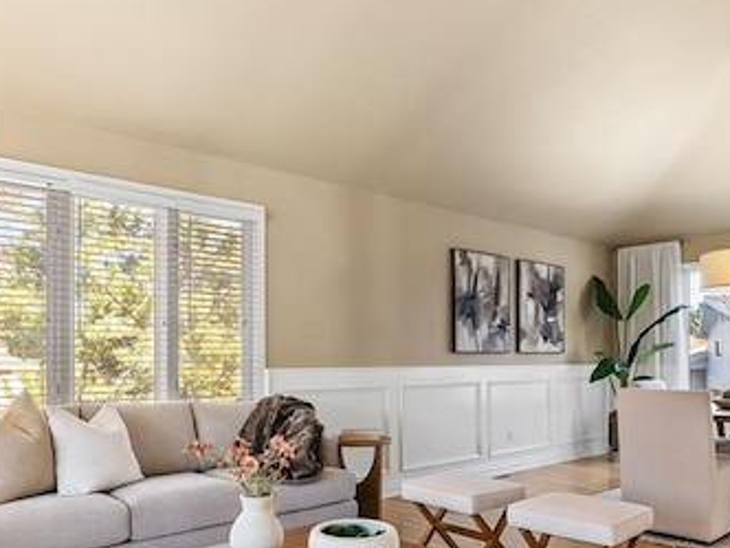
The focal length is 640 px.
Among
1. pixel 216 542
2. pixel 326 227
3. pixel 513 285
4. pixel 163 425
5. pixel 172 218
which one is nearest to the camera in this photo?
pixel 216 542

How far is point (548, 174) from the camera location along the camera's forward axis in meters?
5.76

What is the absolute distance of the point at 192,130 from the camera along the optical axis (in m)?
4.14

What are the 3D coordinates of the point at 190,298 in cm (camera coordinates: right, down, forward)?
(-115, 18, 419)

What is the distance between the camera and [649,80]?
4.84 meters

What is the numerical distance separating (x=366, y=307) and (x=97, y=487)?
2667mm

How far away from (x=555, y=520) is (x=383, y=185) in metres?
3.16

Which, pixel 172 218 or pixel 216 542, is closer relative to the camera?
pixel 216 542

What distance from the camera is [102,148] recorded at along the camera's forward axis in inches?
155

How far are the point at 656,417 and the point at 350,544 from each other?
2.45m

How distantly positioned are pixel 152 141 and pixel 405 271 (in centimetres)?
229

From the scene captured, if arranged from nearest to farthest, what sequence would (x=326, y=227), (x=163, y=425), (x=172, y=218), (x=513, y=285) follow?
(x=163, y=425)
(x=172, y=218)
(x=326, y=227)
(x=513, y=285)

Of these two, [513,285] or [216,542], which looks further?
[513,285]

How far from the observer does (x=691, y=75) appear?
15.9ft

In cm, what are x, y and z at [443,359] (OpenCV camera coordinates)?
(69, 79, 566)

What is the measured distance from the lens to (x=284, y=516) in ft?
10.7

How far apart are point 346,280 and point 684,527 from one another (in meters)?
2.86

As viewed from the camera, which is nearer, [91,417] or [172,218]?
[91,417]

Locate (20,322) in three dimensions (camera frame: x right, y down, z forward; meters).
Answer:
(-1.90, 0.28, 3.47)

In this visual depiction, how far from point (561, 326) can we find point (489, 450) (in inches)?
71.2

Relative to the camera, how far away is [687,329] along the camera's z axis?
7008 mm

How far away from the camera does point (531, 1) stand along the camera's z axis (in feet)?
13.0

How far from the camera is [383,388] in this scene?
512cm
